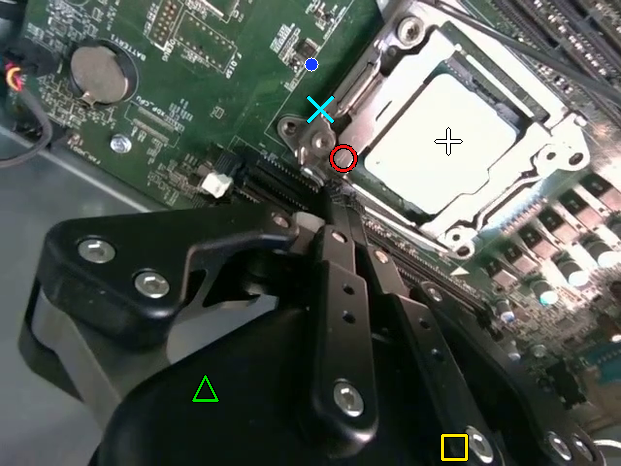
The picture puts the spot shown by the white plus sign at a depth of 137 mm.
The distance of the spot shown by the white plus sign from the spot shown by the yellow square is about 104 mm.
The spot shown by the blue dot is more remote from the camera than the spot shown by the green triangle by 73 mm.
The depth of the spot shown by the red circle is 144 mm.
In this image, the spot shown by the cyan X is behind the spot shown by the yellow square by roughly 79 mm.
